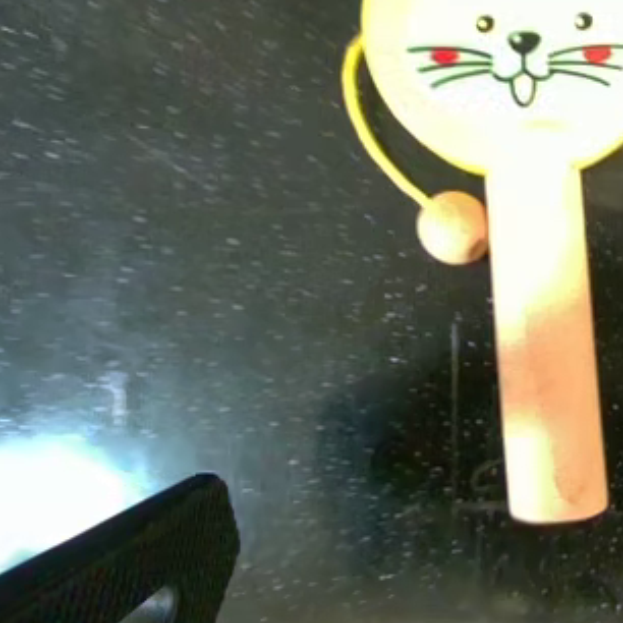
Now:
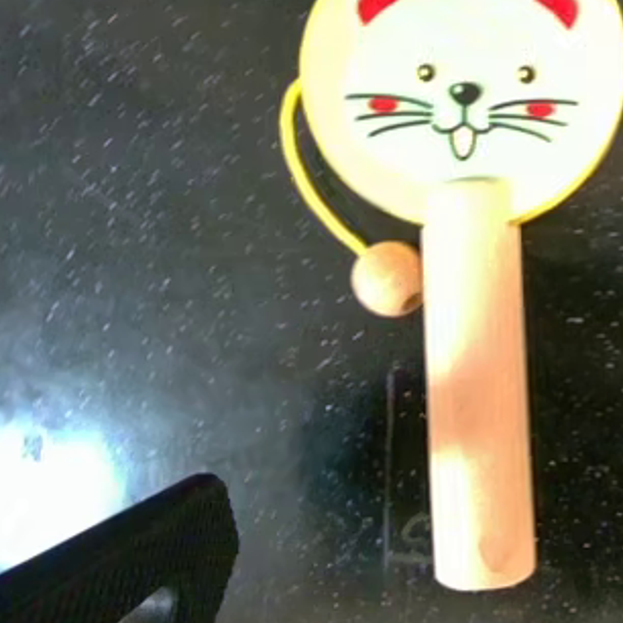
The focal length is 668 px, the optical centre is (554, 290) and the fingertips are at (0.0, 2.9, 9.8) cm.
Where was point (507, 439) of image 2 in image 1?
[576, 380]
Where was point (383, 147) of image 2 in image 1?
[446, 97]
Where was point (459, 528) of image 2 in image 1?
[532, 462]
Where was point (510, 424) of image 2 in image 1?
[578, 366]
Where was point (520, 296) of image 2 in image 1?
[583, 241]
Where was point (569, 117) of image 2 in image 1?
out of view
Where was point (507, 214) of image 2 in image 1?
[570, 159]
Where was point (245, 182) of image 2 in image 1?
[307, 141]
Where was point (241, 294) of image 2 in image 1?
[305, 251]
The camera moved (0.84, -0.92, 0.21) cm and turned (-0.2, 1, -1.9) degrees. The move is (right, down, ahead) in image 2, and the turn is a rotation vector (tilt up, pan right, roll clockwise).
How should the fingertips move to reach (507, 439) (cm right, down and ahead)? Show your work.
Match in image 1: (576, 380)
Lens distortion: small
Without the rotation = (576, 380) rotated by (0.2, -1, 1.9) degrees = (561, 378)
Shift in y = 378 - 439 = -61 px
Pixels from centre = 378 - 290 = 88 px
Depth = (focal length · move down - pixels from centre · move ahead) / shift = (668 · (-0.92) - 88 · 0.21) / (-61) = (-614.56 - 18.48) / (-61) = -633.04 / (-61) = 10.4 cm
Right of the camera = (x - centre x) · depth / focal length = (507 - 554) · 10.4 / 668 = -0.7 cm
Down from the camera = (y - centre y) · depth / focal length = (439 - 290) · 10.4 / 668 = 2.3 cm
Offset = (right, down, depth) - fingertips = (-0.7, 2.3, 10.4) - (0.0, 2.9, 9.8) = (-0.7, -0.6, 0.6) cm
Is that point where the fingertips would close? maybe
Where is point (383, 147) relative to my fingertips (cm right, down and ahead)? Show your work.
Match in image 1: (446, 97)
Lens distortion: small
Without the rotation = (446, 97) rotated by (0.2, -1, 1.9) degrees = (440, 90)
Shift in x = 440 - 383 = 57 px
Pixels from centre = 440 - 554 = -114 px
Depth = (focal length · move right - pixels from centre · move ahead) / shift = (668 · 0.84 - (-114) · 0.21) / 57 = (561.12 - (-23.94)) / 57 = 585.06 / 57 = 10.3 cm
Right of the camera = (x - centre x) · depth / focal length = (383 - 554) · 10.3 / 668 = -2.6 cm
Down from the camera = (y - centre y) · depth / focal length = (147 - 290) · 10.3 / 668 = -2.2 cm
Offset = (right, down, depth) - fingertips = (-2.6, -2.2, 10.3) - (0.0, 2.9, 9.8) = (-2.6, -5.1, 0.5) cm
Is that point where the fingertips would close? no
